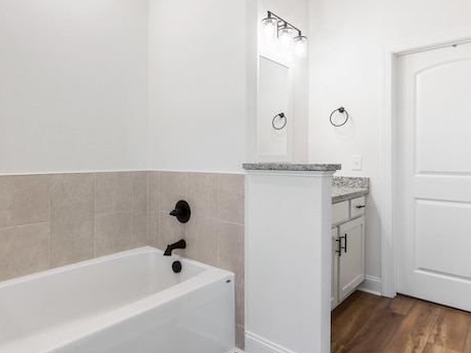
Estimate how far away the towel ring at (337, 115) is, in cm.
277.7
